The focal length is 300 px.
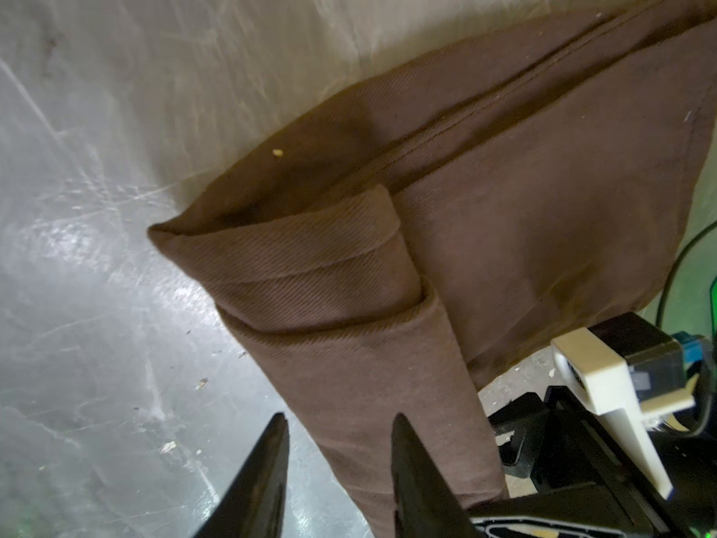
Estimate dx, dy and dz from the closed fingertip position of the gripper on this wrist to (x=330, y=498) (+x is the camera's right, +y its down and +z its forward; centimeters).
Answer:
(-1.7, 13.4, 16.2)

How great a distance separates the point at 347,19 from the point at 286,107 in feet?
0.14

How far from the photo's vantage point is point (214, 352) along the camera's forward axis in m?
0.16

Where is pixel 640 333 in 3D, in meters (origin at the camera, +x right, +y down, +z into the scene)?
(0.154, 0.033, 0.179)

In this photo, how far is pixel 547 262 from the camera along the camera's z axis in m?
0.23

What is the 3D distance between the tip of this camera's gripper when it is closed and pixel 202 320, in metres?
0.09

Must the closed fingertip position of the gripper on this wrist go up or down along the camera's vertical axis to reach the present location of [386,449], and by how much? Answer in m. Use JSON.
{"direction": "down", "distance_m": 0.043}

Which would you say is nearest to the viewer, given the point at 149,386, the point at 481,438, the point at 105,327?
the point at 105,327

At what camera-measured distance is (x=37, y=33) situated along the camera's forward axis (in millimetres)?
87

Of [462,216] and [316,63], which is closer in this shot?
[316,63]

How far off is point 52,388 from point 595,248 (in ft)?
1.19

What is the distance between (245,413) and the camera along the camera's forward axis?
18.5cm

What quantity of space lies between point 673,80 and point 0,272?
0.37 meters

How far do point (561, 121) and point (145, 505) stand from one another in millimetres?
339

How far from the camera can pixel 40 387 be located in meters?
0.13

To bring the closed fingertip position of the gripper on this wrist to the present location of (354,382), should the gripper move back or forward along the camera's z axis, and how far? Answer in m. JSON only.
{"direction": "forward", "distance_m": 0.043}

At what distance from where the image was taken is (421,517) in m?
0.06

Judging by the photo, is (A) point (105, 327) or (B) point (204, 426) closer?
(A) point (105, 327)

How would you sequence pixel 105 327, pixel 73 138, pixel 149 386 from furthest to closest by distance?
pixel 149 386 > pixel 105 327 > pixel 73 138

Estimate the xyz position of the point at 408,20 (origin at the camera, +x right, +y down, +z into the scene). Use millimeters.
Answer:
(21, -100, 129)

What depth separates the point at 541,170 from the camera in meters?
0.19

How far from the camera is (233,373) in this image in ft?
0.56

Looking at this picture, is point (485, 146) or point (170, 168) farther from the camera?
point (485, 146)

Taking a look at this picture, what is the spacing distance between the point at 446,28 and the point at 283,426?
16.4 cm

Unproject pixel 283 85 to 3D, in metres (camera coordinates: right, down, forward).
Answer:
(-0.031, -0.071, 0.121)

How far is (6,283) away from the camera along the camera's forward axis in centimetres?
10.9

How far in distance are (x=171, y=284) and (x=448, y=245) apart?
150mm
